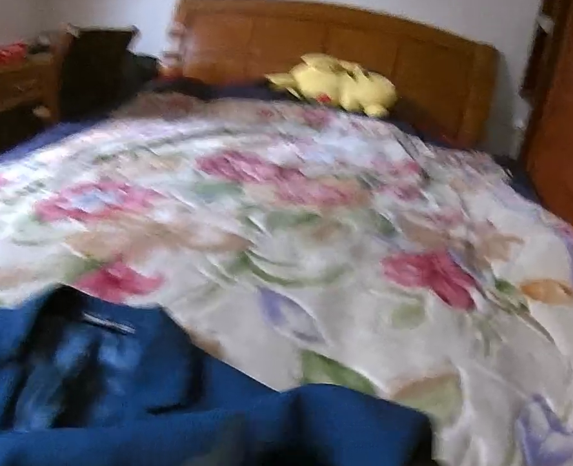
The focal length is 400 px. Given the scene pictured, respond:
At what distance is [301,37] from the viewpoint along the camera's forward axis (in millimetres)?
1585

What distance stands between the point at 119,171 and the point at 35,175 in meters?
0.187

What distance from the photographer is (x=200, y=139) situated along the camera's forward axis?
102.5cm

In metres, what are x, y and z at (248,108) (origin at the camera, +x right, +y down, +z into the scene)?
(-0.137, -0.441, 1.361)

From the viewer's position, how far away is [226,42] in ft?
5.375

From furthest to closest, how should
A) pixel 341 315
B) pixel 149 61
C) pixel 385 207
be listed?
pixel 149 61, pixel 385 207, pixel 341 315

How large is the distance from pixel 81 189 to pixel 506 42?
1.733m

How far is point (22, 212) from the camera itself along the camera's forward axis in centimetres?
55.4

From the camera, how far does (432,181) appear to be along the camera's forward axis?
0.978 metres

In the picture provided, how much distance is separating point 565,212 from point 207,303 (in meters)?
1.001

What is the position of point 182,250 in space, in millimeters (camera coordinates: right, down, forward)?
(-133, 19, 502)

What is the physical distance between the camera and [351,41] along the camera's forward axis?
155.5cm

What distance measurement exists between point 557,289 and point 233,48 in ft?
5.240

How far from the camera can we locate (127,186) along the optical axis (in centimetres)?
67.9

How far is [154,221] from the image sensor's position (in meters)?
0.570

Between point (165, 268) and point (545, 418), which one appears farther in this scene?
point (165, 268)

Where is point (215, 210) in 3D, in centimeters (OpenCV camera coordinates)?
(-11.1, -3.7, 62.4)

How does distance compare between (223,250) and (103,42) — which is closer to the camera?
(223,250)

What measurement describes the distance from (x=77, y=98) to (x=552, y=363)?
58.19 inches

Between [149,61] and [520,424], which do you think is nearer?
[520,424]

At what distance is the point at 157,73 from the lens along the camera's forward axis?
1.731 metres

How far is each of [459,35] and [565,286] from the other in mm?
1446

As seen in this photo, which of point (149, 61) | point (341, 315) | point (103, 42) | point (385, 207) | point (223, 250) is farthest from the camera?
point (149, 61)
